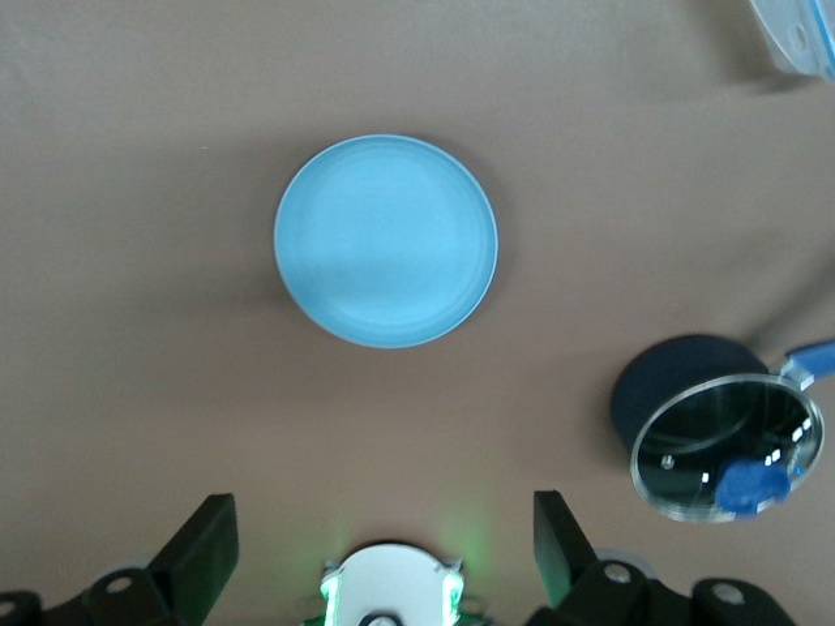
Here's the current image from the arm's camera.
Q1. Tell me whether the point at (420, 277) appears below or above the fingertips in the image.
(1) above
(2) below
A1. (1) above

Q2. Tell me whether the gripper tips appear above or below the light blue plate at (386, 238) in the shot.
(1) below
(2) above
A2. (1) below

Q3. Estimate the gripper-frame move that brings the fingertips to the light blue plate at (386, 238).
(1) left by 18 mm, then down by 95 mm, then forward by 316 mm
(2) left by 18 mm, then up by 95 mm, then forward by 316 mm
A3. (2) left by 18 mm, then up by 95 mm, then forward by 316 mm

